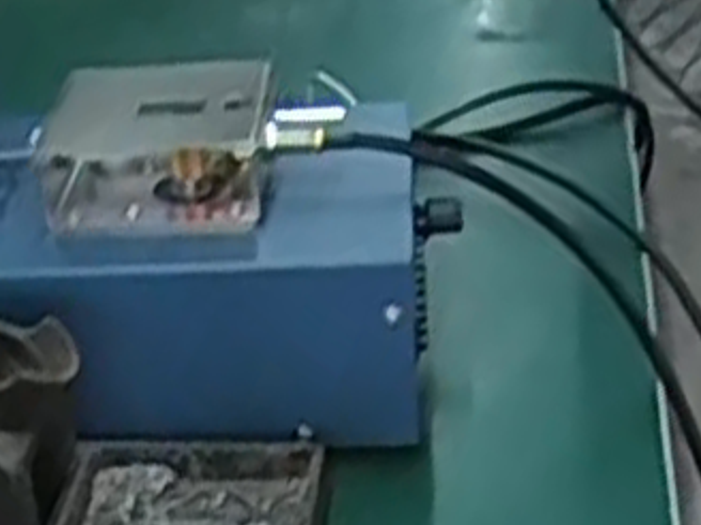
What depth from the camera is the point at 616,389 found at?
483 millimetres

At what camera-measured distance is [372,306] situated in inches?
17.13

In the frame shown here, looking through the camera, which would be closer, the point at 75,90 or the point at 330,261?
the point at 330,261

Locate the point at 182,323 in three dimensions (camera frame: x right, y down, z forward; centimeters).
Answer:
(-4.8, 1.7, 44.0)

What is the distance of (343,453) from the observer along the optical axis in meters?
0.46

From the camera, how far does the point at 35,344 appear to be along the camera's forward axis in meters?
0.41

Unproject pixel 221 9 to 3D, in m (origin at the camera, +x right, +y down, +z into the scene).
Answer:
(-0.070, -0.136, 0.833)

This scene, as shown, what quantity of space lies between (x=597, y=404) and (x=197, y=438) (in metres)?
0.12

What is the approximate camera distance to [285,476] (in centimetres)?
44.5

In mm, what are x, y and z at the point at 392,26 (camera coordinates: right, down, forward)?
(22, -125, 821)

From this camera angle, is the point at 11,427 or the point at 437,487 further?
the point at 437,487

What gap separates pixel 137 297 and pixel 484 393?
0.13 meters

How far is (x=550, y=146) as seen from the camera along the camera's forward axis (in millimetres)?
634

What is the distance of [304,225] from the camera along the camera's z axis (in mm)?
455

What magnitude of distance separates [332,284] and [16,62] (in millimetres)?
529

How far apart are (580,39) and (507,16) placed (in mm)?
43

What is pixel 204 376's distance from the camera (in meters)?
0.45

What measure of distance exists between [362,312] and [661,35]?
0.29m

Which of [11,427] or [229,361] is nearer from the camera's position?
[11,427]

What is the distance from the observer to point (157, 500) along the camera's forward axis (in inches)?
17.46

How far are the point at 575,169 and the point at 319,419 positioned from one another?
0.674 feet
